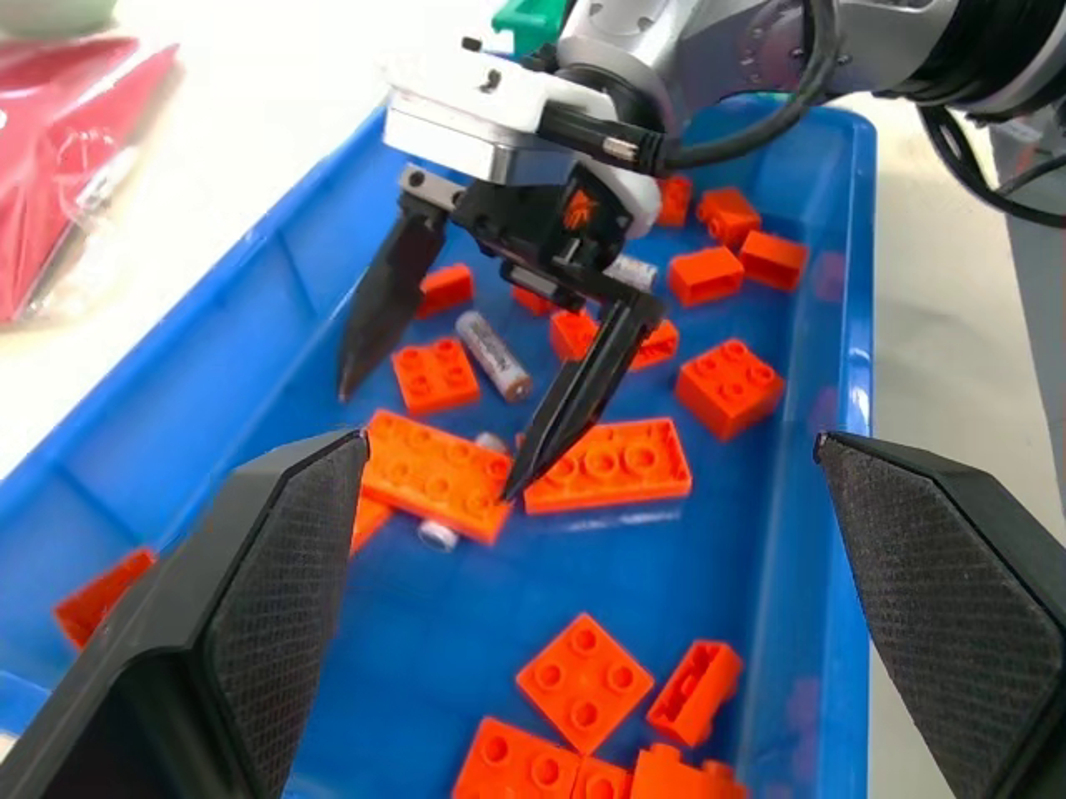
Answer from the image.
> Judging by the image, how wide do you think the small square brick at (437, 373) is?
About 31 millimeters across.
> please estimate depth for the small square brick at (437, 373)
267 millimeters.
